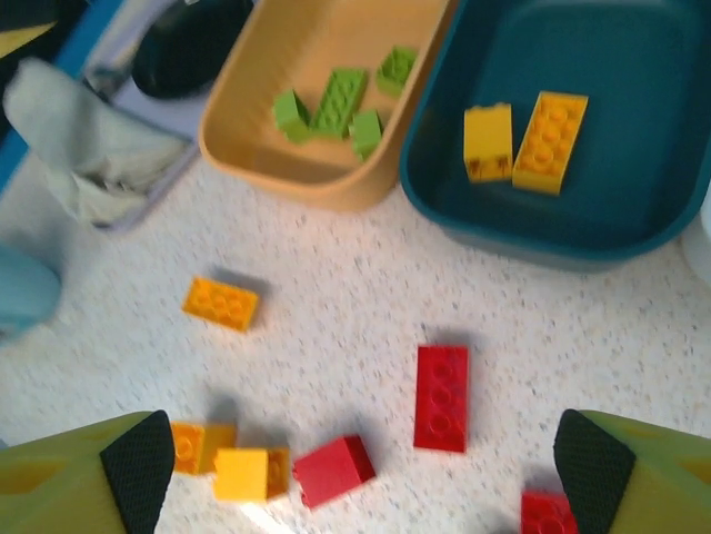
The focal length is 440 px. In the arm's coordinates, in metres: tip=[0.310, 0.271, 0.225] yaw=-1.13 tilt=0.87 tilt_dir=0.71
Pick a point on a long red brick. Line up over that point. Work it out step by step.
Long red brick: pixel (441, 397)
Going straight down, the gripper lands at: (459, 437)
Error right in the image ≈ -0.009 m
Error up in the image ≈ 0.023 m
Image right, in the arm's axes = (cos(yaw), sin(yaw)) = (cos(-1.13), sin(-1.13)) = (0.427, -0.904)
Image up, in the arm's axes = (-sin(yaw), cos(yaw)) = (0.904, 0.427)
Move = error right × image right + error up × image up = -0.009 × (0.427, -0.904) + 0.023 × (0.904, 0.427) = (0.017, 0.018) m
Target = tip + move = (0.310, 0.271) + (0.017, 0.018) = (0.327, 0.289) m
Length of the move = √(0.017² + 0.018²) = 0.025 m
Already lined up (within 0.02 m)? 0.025 ≥ 0.02, so no
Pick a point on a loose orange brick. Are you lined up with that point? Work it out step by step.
Loose orange brick: pixel (222, 304)
Going straight down, the gripper lands at: (459, 437)
Error right in the image ≈ -0.174 m
Error up in the image ≈ 0.098 m
Image right, in the arm's axes = (cos(yaw), sin(yaw)) = (cos(-1.13), sin(-1.13)) = (0.427, -0.904)
Image up, in the arm's axes = (-sin(yaw), cos(yaw)) = (0.904, 0.427)
Move = error right × image right + error up × image up = -0.174 × (0.427, -0.904) + 0.098 × (0.904, 0.427) = (0.014, 0.199) m
Target = tip + move = (0.310, 0.271) + (0.014, 0.199) = (0.324, 0.470) m
Length of the move = √(0.014² + 0.199²) = 0.199 m
Lined up (within 0.02 m)? 0.199 ≥ 0.02, so no
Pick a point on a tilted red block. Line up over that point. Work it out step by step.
Tilted red block: pixel (330, 470)
Going straight down, the gripper lands at: (459, 437)
Error right in the image ≈ -0.079 m
Error up in the image ≈ -0.019 m
Image right, in the arm's axes = (cos(yaw), sin(yaw)) = (cos(-1.13), sin(-1.13)) = (0.427, -0.904)
Image up, in the arm's axes = (-sin(yaw), cos(yaw)) = (0.904, 0.427)
Move = error right × image right + error up × image up = -0.079 × (0.427, -0.904) + (-0.019) × (0.904, 0.427) = (-0.051, 0.063) m
Target = tip + move = (0.310, 0.271) + (-0.051, 0.063) = (0.259, 0.334) m
Length of the move = √((-0.051)² + 0.063²) = 0.081 m
Already lined up (within 0.02 m)? 0.081 ≥ 0.02, so no
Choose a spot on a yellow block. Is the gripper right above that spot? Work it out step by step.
Yellow block: pixel (242, 473)
Going straight down, the gripper lands at: (459, 437)
Error right in the image ≈ -0.141 m
Error up in the image ≈ -0.022 m
Image right, in the arm's axes = (cos(yaw), sin(yaw)) = (cos(-1.13), sin(-1.13)) = (0.427, -0.904)
Image up, in the arm's axes = (-sin(yaw), cos(yaw)) = (0.904, 0.427)
Move = error right × image right + error up × image up = -0.141 × (0.427, -0.904) + (-0.022) × (0.904, 0.427) = (-0.080, 0.118) m
Target = tip + move = (0.310, 0.271) + (-0.080, 0.118) = (0.230, 0.389) m
Length of the move = √((-0.080)² + 0.118²) = 0.143 m
Lined up (within 0.02 m)? 0.143 ≥ 0.02, so no
